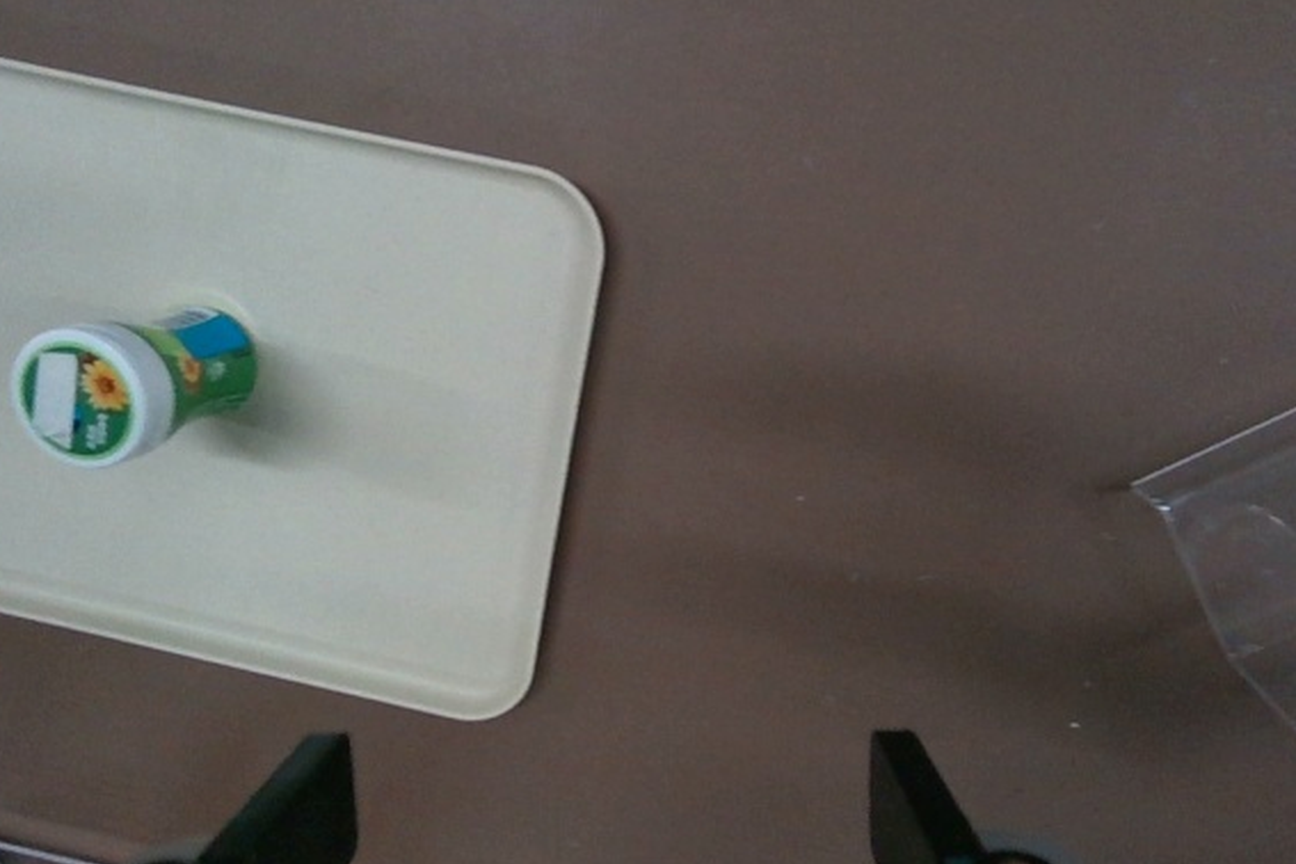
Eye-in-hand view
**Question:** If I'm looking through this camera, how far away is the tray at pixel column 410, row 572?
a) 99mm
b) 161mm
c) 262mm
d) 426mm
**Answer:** d) 426mm

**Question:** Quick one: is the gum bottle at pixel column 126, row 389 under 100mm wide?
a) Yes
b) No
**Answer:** a) Yes

